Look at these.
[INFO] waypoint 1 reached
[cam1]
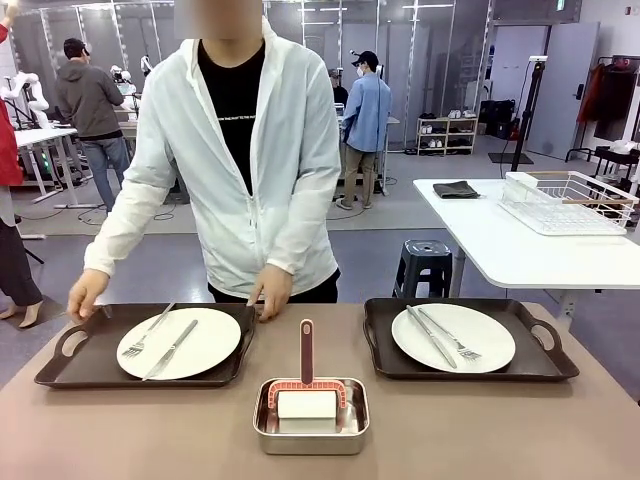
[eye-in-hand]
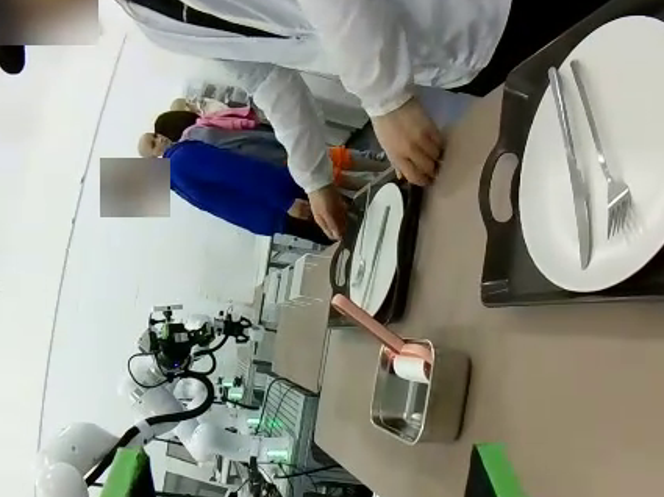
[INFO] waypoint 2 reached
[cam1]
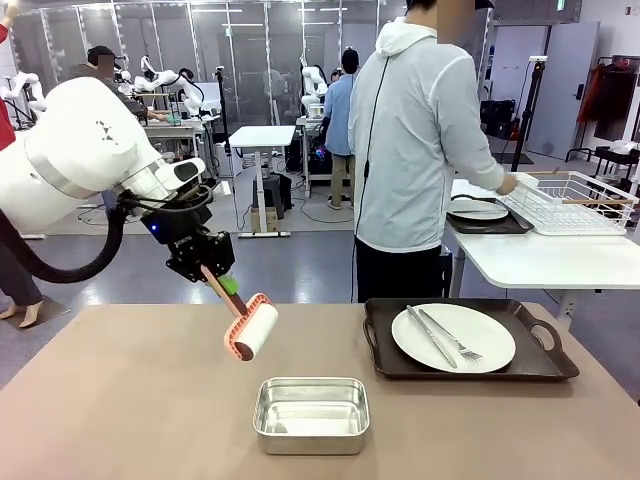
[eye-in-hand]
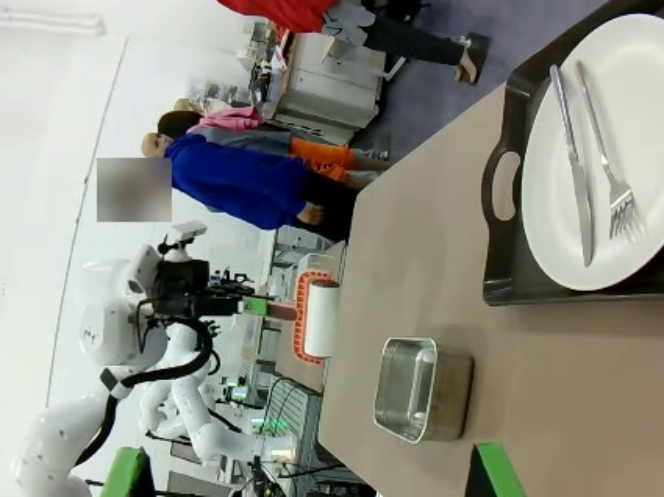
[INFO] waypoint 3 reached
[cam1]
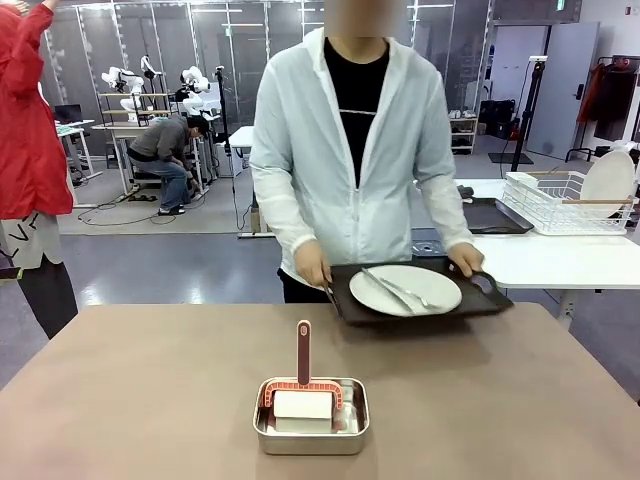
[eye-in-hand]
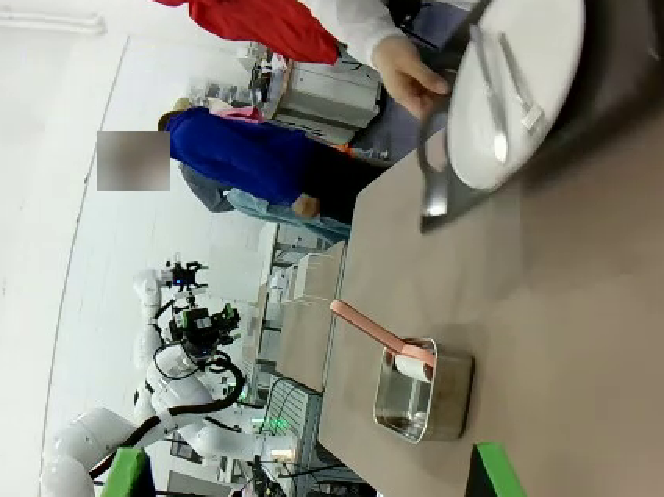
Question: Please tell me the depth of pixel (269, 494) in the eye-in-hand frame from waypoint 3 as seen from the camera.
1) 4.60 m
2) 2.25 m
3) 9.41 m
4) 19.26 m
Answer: 2

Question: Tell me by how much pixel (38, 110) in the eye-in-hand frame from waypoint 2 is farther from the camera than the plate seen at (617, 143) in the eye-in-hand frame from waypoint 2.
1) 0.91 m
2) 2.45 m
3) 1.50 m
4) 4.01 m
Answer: 4

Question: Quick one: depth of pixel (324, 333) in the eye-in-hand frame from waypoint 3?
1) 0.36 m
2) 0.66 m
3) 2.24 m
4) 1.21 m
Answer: 3

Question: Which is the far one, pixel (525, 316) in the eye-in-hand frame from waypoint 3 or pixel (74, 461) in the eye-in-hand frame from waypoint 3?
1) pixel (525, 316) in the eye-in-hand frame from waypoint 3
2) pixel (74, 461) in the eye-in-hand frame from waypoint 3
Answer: 2

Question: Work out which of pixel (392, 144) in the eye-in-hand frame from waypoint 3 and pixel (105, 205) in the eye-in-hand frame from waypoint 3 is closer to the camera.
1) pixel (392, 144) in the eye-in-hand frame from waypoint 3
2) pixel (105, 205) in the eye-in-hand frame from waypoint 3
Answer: 1

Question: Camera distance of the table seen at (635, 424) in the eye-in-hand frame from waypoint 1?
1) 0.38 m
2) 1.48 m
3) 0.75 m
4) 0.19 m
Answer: 1

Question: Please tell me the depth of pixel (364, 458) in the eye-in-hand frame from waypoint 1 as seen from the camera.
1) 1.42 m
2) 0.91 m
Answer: 2

